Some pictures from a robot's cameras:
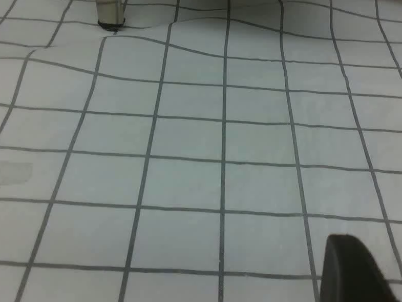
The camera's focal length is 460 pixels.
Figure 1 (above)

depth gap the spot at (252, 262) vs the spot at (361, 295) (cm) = 15.1
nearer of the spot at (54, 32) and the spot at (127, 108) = spot at (127, 108)
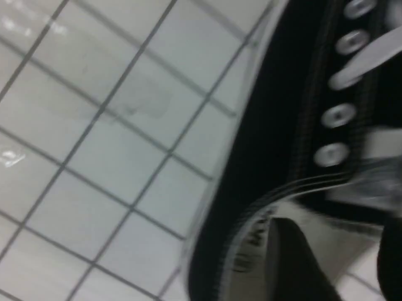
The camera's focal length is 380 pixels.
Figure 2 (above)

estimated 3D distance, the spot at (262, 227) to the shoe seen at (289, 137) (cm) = 7.2
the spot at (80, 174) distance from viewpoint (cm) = 22.4
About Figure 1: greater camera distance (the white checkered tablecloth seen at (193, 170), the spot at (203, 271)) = white checkered tablecloth seen at (193, 170)
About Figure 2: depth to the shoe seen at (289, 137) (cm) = 17.8
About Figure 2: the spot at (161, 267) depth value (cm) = 24.1
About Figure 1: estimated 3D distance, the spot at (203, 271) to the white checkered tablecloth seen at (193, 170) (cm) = 7.0
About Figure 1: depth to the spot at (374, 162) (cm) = 29.7
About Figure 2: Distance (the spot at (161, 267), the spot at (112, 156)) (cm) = 7.8
